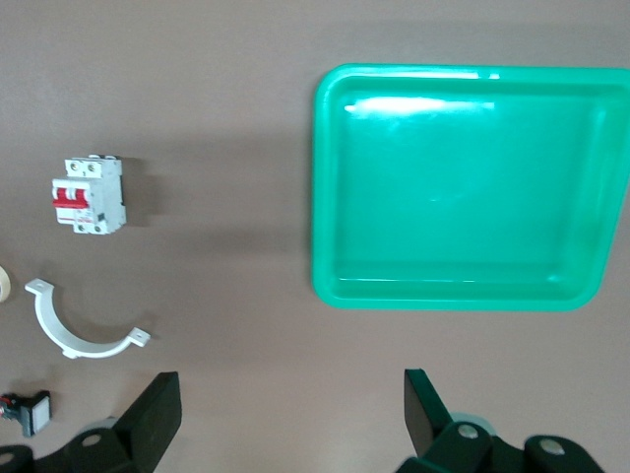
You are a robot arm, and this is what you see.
[INFO] the spot at (177,231) depth from viewpoint: 44.5 centimeters
[INFO] farther from viewpoint the spot at (101,222) vs the spot at (405,447): The spot at (405,447)
[INFO] which nearer the spot at (318,42) or the spot at (481,358): The spot at (318,42)
[INFO] farther from lens, the spot at (92,21) or the spot at (345,399): The spot at (345,399)
